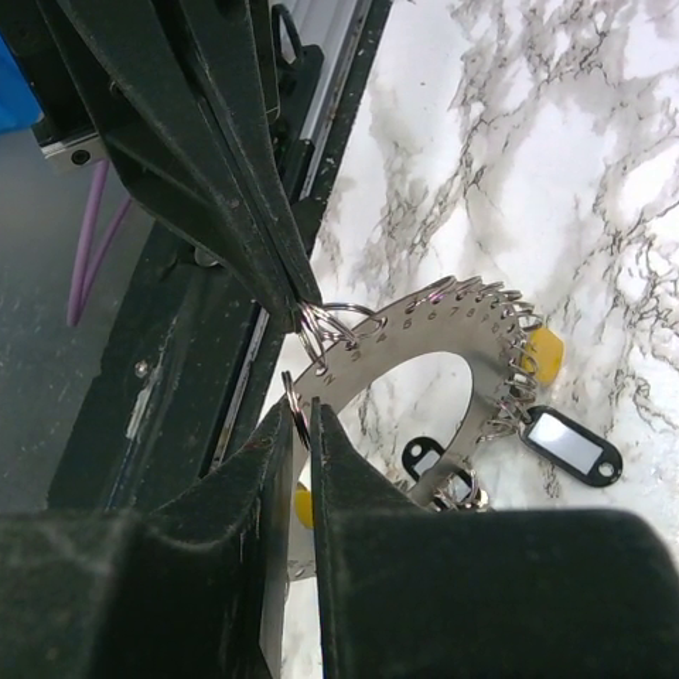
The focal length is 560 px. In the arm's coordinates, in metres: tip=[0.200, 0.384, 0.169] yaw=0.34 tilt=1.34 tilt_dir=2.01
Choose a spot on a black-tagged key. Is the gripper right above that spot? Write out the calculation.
Black-tagged key: pixel (586, 456)
Going straight down, the gripper lands at: (438, 502)
Offset right in the image ≈ 0.071 m
Offset up in the image ≈ 0.013 m
Image right, in the arm's axes = (cos(yaw), sin(yaw)) = (cos(0.34), sin(0.34)) = (0.943, 0.333)
Image up, in the arm's axes = (-sin(yaw), cos(yaw)) = (-0.333, 0.943)
Move = offset right * image right + offset up * image up = 0.071 * (0.943, 0.333) + 0.013 * (-0.333, 0.943) = (0.063, 0.036) m
New position = tip + move = (0.200, 0.384) + (0.063, 0.036) = (0.263, 0.420) m
Distance to move = sqrt(0.063^2 + 0.036^2) = 0.073 m
Lined up (within 0.02 m)? 0.073 >= 0.02, so no
